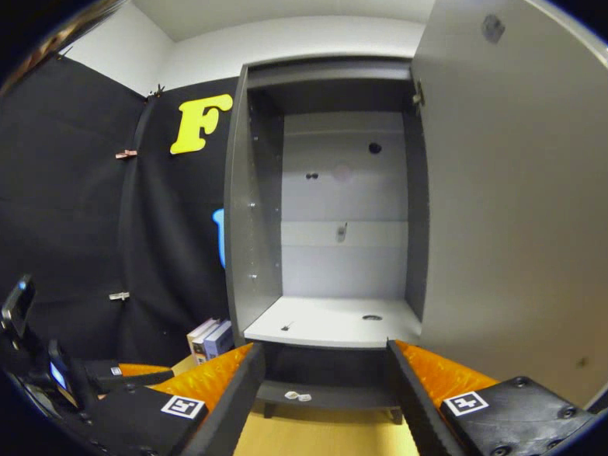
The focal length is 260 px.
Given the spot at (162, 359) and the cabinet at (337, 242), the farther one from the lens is the spot at (162, 359).
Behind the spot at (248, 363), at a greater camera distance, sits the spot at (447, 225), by 19.5 cm.
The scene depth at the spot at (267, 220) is 57.4 cm.
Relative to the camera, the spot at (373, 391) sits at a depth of 44.8 cm.
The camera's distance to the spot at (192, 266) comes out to 86.1 cm.
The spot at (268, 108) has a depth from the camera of 55.5 cm.
